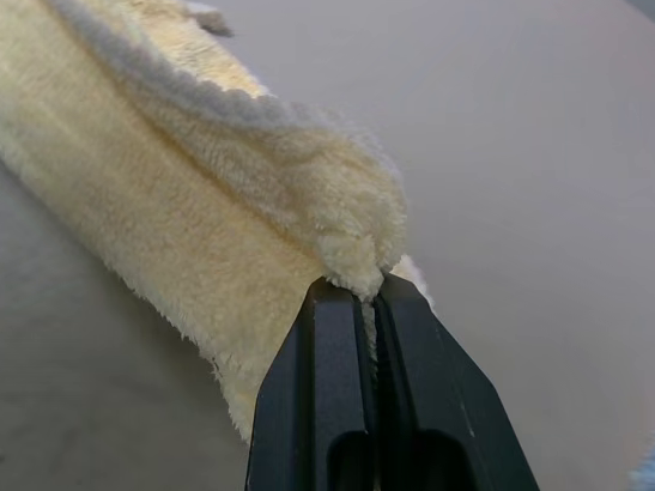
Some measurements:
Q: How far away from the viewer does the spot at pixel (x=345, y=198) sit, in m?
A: 0.086 metres.
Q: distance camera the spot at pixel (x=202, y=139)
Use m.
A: 0.108 metres.
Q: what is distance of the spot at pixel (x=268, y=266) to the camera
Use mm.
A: 104 millimetres.
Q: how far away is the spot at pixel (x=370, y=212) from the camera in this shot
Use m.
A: 0.086 metres.
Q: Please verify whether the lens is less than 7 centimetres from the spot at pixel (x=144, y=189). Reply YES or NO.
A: NO.
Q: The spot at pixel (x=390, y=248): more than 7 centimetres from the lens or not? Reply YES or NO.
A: YES.
